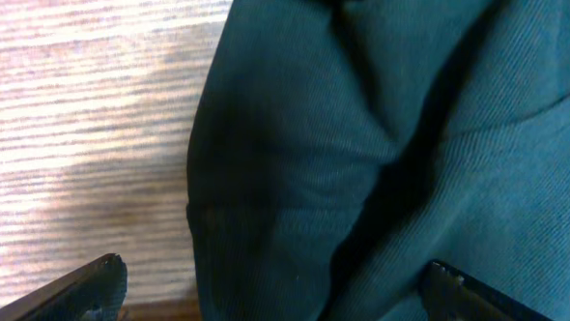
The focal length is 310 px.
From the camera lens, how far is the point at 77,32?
0.104 metres

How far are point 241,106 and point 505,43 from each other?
0.083 meters

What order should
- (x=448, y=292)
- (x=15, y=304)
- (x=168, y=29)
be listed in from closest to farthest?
(x=15, y=304), (x=448, y=292), (x=168, y=29)

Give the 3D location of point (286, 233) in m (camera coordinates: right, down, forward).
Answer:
(0.000, 0.025, 0.109)

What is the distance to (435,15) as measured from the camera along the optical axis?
0.101 meters

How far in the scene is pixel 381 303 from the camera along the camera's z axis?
10.0 centimetres

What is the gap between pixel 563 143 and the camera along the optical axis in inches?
4.08

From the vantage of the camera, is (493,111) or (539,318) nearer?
(539,318)

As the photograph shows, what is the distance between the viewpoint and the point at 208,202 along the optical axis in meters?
0.111

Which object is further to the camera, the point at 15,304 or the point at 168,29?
the point at 168,29

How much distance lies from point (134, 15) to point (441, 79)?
10.5 centimetres

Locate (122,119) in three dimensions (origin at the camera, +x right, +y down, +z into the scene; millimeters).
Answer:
(-57, -14, 108)

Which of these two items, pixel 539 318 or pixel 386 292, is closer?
pixel 539 318

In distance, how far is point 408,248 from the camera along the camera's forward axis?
96 millimetres

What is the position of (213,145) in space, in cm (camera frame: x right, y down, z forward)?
(-2.5, -0.5, 10.8)

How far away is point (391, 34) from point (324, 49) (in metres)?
0.022

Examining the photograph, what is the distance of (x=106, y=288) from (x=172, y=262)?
3.1cm

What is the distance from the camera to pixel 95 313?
8.0 centimetres

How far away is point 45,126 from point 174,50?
53mm

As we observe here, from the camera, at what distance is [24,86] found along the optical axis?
106 millimetres

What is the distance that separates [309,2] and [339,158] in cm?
5.3

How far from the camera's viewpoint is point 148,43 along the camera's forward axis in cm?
10.6

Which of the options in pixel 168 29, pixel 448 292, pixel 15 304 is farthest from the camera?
pixel 168 29
